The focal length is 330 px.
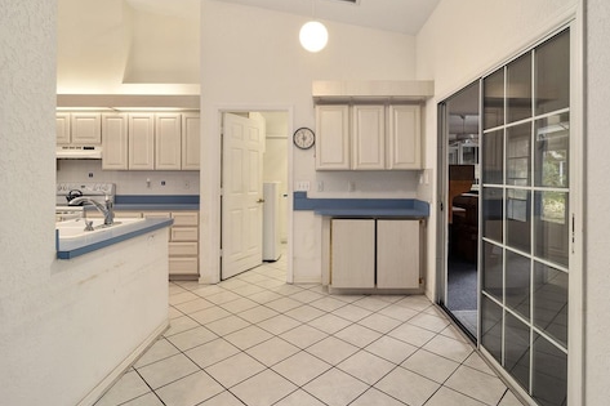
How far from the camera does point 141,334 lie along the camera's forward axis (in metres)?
2.44

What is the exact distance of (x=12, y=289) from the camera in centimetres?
145

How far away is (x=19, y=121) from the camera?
146cm

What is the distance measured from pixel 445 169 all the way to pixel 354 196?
3.84ft

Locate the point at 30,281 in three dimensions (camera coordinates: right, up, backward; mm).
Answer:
(-1166, -330, -1530)

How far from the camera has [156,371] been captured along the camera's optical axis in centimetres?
222

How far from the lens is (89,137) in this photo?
14.6 ft

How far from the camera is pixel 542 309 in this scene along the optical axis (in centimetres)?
162

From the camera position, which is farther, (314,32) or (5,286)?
(314,32)

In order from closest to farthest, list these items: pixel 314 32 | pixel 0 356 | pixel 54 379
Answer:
1. pixel 0 356
2. pixel 54 379
3. pixel 314 32

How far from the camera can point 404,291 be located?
3.54 metres

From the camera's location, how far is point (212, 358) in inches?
92.6

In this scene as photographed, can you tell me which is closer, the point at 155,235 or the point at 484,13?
the point at 484,13

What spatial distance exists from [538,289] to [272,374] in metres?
1.61

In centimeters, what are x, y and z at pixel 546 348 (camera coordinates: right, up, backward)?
(122, -73, -159)

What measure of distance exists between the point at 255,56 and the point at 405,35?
1.82m

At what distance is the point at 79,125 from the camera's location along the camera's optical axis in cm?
443

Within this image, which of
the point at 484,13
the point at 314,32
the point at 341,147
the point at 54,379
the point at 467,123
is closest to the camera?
the point at 54,379

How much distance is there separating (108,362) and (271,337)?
1057 millimetres

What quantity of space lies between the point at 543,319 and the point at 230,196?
11.0 ft

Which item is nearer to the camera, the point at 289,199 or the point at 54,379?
the point at 54,379

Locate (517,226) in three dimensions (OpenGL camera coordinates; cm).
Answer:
(123, -13, -181)

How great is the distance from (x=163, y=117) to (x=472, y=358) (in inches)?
167
